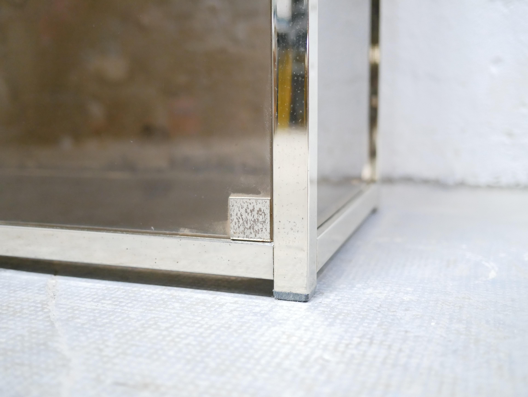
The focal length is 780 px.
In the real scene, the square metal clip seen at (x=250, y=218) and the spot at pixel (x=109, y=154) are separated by 3.5 inches, point to point.
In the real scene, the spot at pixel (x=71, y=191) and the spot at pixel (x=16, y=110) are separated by 2.3 inches, point to point.
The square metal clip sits 16.5 inches from the camera.
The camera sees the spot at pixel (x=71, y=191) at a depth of 17.7 inches.
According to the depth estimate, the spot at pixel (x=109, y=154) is 17.3 inches from the camera.
